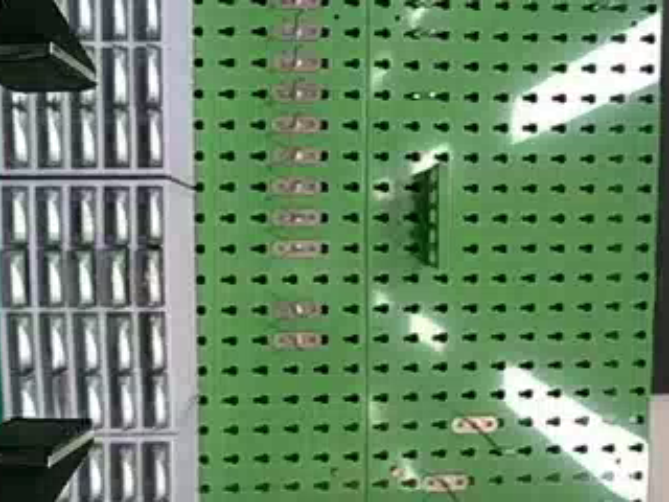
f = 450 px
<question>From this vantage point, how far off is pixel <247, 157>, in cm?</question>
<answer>It's about 72.5 cm away.</answer>
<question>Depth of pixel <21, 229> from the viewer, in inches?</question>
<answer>It's about 21.5 in away.</answer>
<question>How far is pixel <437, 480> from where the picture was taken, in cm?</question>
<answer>Somewhere near 76.7 cm.</answer>
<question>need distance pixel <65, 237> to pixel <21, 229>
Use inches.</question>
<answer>It comes to 2.2 in.</answer>
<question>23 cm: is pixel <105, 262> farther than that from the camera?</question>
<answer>Yes</answer>
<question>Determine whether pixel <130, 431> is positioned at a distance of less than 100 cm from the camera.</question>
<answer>Yes</answer>
